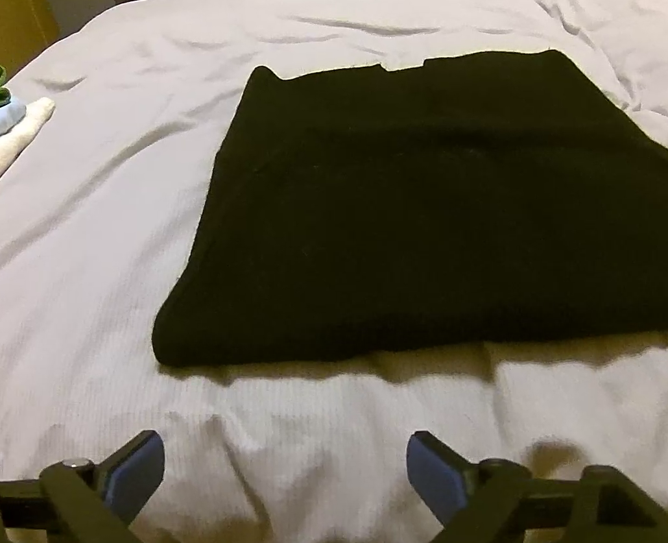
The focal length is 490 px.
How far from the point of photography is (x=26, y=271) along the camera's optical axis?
0.339 m

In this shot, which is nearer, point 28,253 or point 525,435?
point 525,435

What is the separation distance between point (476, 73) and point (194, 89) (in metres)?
0.352

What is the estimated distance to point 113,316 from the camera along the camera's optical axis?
292 mm

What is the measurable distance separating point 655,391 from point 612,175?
0.181m

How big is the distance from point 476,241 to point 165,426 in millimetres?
208

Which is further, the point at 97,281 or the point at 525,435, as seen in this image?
the point at 97,281

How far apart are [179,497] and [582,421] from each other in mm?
212

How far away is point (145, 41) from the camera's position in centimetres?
73.5

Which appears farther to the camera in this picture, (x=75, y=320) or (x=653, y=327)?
(x=75, y=320)

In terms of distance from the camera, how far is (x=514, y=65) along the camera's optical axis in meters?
0.537

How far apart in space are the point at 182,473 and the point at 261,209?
0.601 feet

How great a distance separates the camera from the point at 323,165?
36.0cm

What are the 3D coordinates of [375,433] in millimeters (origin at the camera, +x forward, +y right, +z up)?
(226, 21, -79)

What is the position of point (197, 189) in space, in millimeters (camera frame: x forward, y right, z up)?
(389, -113, 70)

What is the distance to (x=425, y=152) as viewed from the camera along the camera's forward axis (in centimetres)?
35.5

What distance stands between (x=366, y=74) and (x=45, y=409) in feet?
1.662

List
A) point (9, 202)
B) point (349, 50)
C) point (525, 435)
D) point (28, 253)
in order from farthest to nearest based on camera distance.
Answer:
point (349, 50), point (9, 202), point (28, 253), point (525, 435)

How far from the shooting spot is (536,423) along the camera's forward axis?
21.6 cm

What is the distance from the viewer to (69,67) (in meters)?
0.760

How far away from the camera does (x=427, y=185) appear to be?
0.327 meters

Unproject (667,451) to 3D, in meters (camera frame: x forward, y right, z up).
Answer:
(0.200, 0.182, -0.089)

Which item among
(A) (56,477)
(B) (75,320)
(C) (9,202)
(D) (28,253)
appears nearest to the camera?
(A) (56,477)
